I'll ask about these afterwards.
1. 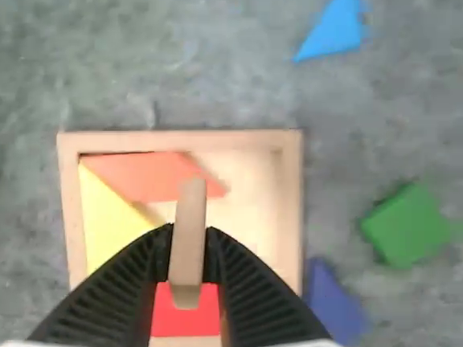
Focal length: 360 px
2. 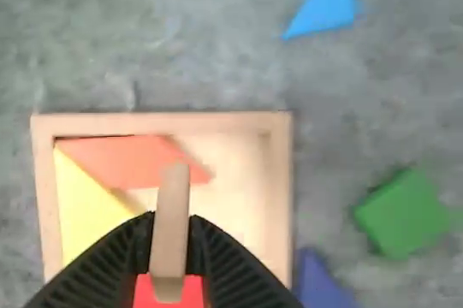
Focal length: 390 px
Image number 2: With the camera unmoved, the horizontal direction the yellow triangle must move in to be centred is right.
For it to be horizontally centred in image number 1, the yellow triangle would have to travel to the right.
